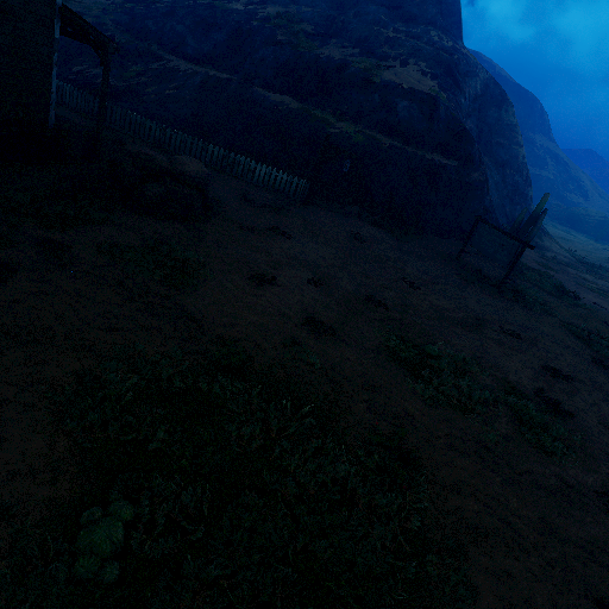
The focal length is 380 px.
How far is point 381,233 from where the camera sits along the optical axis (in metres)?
16.5

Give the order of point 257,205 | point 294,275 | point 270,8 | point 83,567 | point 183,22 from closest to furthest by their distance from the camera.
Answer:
point 83,567
point 294,275
point 257,205
point 183,22
point 270,8

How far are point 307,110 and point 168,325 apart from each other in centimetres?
1678

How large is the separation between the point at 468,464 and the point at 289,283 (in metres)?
5.35

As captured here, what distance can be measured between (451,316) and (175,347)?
824cm

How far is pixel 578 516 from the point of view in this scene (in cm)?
586

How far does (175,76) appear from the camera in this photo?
21.1 m

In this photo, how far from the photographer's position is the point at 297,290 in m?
9.17

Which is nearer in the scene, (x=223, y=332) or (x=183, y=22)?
(x=223, y=332)

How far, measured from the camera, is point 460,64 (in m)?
30.5

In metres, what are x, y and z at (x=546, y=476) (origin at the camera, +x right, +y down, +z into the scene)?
(4.00, 2.81, 6.43)

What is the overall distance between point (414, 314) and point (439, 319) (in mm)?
898

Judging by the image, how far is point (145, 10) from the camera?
26.6 metres

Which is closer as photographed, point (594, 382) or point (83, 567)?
point (83, 567)

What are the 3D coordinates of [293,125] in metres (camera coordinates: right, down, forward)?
(-0.56, -9.01, 18.50)

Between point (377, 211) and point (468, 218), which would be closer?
point (377, 211)

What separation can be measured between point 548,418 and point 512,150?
124 ft

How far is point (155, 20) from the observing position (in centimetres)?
2592

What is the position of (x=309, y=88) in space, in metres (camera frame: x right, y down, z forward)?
(0.33, -13.31, 22.53)

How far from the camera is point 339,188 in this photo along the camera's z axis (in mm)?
18009

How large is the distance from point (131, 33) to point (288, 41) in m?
11.2

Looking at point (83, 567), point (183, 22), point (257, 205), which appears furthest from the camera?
point (183, 22)

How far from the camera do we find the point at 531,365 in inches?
396
